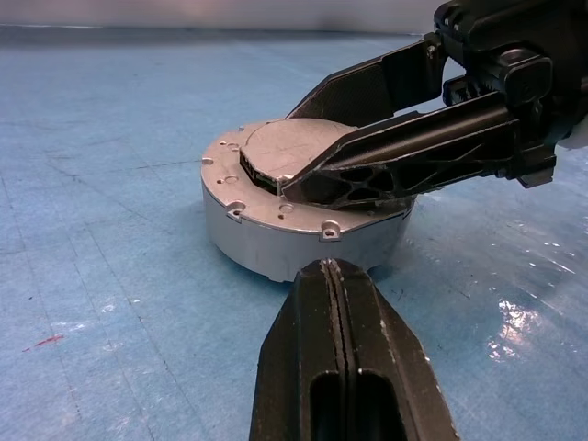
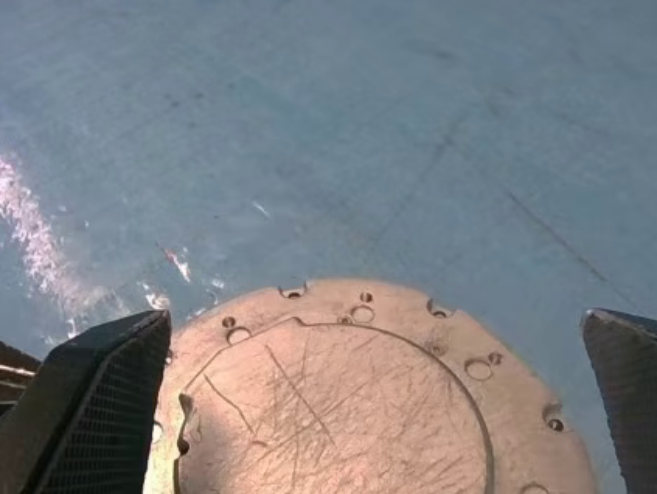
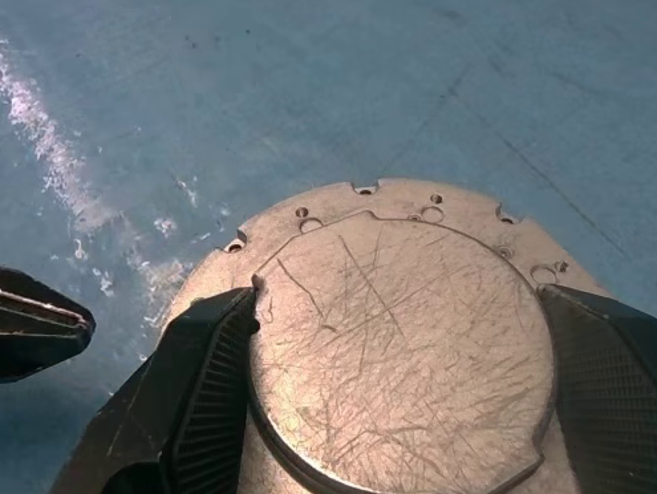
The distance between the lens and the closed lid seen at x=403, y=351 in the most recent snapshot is 9.2 cm.
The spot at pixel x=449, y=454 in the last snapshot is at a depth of 8.1 cm.
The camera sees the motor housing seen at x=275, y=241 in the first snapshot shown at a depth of 12.7 cm.
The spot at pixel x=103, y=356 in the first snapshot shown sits 11.7 cm from the camera.
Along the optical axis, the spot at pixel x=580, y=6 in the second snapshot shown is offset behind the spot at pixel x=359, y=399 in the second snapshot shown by 17.3 cm.
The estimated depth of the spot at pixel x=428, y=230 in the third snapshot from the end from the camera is 19.5 cm.
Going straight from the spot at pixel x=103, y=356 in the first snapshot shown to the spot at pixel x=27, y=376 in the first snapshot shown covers 2.1 cm.
